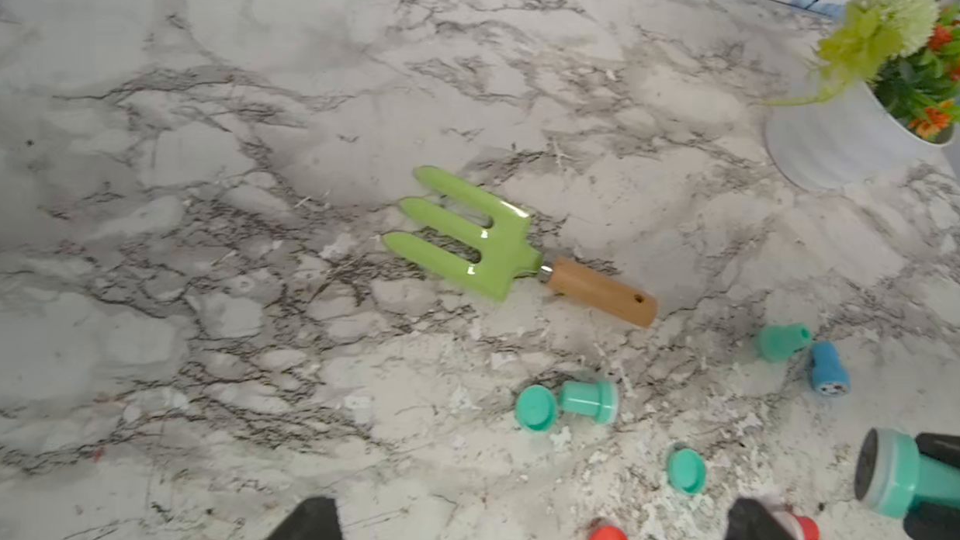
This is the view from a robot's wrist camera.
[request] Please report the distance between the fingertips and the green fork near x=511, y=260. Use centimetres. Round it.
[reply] 27
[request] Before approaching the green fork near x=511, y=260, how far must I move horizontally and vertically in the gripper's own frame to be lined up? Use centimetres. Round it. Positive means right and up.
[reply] -1, -10
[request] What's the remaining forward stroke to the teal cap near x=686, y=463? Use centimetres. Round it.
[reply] 19
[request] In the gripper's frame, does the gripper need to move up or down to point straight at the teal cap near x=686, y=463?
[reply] down
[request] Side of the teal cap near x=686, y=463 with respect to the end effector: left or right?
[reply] right
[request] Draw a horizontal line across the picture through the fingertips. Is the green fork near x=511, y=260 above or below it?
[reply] above
